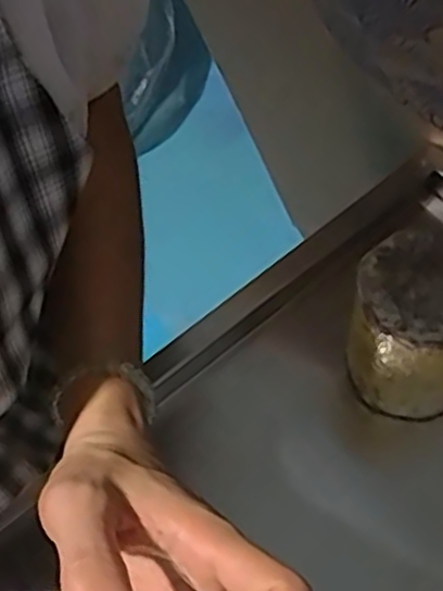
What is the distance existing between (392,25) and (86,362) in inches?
10.47

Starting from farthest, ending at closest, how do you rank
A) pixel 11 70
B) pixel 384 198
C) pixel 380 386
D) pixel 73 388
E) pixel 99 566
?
pixel 384 198 → pixel 380 386 → pixel 73 388 → pixel 11 70 → pixel 99 566

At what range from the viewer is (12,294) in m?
0.292

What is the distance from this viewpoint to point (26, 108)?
10.89 inches

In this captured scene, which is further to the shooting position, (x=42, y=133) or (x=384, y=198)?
(x=384, y=198)

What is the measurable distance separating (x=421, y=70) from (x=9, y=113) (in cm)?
29.2

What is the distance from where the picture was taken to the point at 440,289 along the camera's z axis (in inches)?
16.45

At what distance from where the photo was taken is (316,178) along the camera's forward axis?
3.516 feet

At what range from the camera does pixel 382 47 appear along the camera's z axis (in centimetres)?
46.5

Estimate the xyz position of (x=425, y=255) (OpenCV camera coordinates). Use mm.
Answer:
(118, -22, 433)

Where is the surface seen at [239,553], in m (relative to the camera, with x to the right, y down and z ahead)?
(0.006, 0.093, 0.261)

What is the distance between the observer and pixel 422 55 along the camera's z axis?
457 mm

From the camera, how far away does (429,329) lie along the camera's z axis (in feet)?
1.324

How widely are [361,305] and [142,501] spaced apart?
20.0 cm

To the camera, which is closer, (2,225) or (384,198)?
(2,225)

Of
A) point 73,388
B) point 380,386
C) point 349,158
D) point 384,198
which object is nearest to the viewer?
point 73,388

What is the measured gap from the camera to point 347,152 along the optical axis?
1.042 meters

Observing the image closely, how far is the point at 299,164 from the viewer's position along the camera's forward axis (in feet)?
3.567

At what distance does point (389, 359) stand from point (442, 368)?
0.102 ft

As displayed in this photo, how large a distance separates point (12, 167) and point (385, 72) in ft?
1.010

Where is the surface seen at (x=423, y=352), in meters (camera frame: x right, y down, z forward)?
(0.112, 0.032, 0.408)

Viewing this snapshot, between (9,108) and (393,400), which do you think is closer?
(9,108)

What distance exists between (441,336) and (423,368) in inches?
1.11
